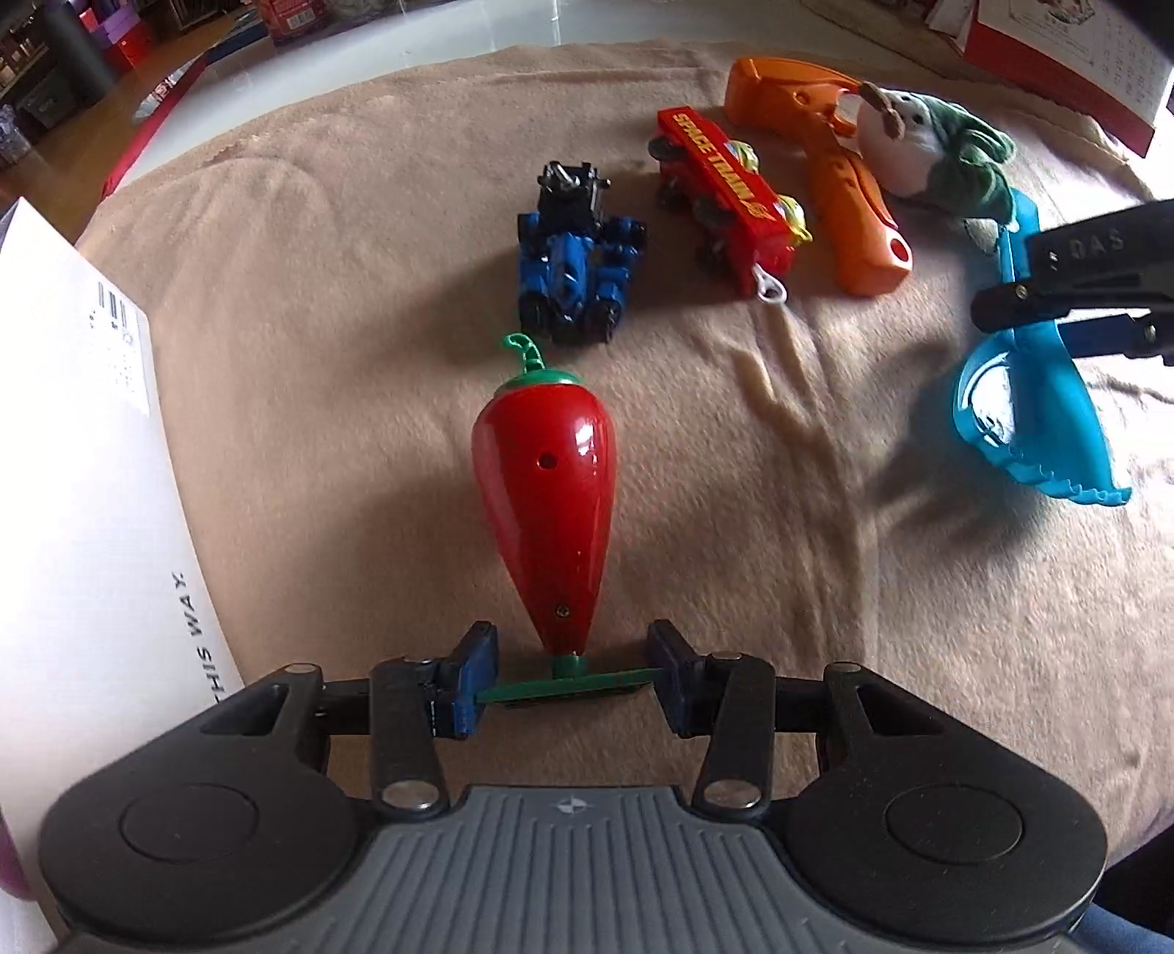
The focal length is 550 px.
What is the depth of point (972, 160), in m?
0.162
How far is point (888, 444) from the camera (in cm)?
17.7
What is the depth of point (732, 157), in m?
0.173
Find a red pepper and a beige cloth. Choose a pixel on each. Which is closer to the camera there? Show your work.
Red pepper: at (544, 445), depth ≈ 13.4 cm
Beige cloth: at (320, 266), depth ≈ 22.0 cm
Comparison: 13.4 < 22.0
Closer to the camera: red pepper
